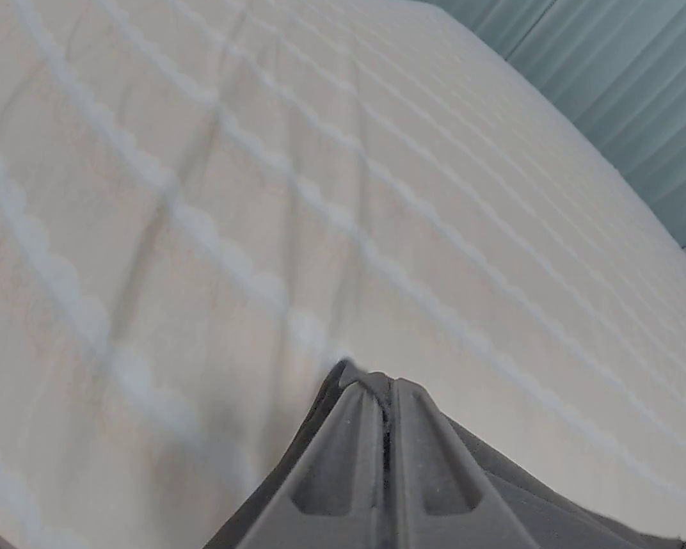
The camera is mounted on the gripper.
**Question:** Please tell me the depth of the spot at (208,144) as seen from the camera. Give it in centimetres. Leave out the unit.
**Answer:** 21.1

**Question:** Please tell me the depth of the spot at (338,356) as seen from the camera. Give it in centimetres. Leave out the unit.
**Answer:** 18.6

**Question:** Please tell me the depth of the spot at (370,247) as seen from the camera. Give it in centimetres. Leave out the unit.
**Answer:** 23.2

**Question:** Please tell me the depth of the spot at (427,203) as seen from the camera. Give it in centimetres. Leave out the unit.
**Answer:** 28.4

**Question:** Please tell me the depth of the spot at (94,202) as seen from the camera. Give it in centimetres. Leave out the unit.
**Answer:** 15.9

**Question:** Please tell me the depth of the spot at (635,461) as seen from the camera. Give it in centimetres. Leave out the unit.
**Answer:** 24.2

